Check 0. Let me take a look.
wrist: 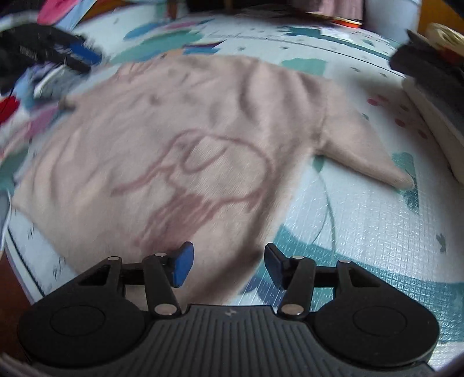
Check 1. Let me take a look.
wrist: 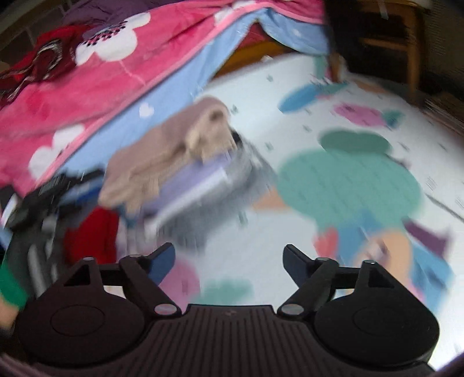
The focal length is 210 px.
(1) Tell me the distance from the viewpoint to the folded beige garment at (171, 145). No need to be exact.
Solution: 33 centimeters
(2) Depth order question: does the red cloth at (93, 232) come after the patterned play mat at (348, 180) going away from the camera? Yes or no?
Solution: no
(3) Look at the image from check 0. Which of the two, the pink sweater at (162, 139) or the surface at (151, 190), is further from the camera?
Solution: the pink sweater at (162, 139)
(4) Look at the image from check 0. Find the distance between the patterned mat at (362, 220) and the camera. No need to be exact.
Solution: 15 centimeters
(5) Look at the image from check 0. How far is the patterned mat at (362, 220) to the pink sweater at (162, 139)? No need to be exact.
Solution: 20 centimeters
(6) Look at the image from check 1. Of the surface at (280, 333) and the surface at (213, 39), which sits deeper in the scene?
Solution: the surface at (213, 39)
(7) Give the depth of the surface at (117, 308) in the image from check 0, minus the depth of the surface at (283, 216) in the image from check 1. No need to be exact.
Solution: -37 centimeters
